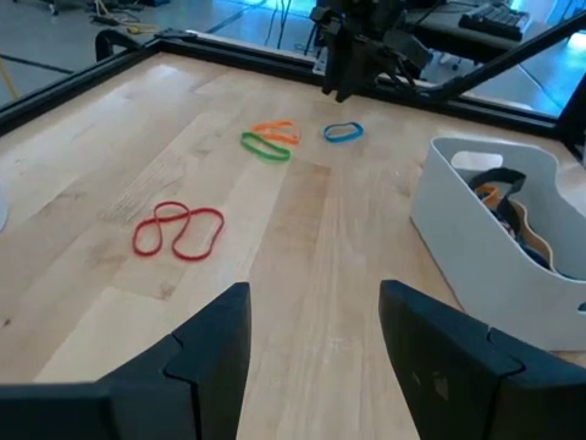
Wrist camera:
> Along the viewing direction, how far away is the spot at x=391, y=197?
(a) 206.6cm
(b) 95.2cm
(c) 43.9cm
c
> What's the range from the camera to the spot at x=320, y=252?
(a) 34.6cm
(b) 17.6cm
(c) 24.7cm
a
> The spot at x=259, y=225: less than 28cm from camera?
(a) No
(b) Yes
a
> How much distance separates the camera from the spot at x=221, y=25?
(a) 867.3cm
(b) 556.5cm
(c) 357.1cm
c
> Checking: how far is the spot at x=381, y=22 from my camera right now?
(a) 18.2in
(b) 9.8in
a
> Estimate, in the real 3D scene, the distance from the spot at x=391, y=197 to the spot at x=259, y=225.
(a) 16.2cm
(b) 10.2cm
a
